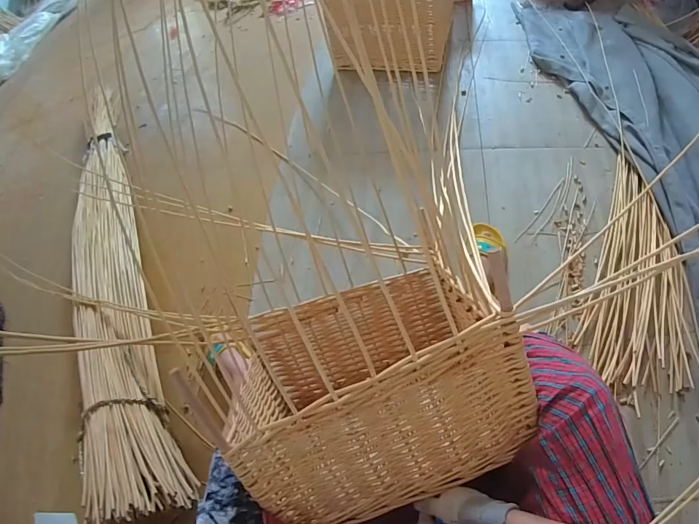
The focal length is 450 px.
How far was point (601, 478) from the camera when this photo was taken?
0.43m

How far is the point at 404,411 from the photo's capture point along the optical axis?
53.9 centimetres

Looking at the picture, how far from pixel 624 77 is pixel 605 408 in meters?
1.20

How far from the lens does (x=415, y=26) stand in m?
1.21

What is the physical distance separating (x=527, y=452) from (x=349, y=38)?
4.620ft

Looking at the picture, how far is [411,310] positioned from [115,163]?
3.732ft

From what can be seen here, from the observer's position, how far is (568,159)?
111.2 centimetres

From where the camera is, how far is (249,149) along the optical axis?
1.38 meters

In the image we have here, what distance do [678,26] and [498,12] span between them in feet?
2.42

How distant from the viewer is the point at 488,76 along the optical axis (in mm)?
1351

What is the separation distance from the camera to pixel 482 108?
4.219ft

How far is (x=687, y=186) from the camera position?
92.8 centimetres

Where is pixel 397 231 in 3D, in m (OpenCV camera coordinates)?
(0.117, -0.072, 1.077)

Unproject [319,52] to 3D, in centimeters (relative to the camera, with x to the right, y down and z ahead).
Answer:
(-15.2, -76.7, 155.3)

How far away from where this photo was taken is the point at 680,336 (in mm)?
790

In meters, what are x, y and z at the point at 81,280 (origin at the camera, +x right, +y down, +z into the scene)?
(-0.755, 0.057, 1.075)

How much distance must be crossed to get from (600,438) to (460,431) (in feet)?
0.60
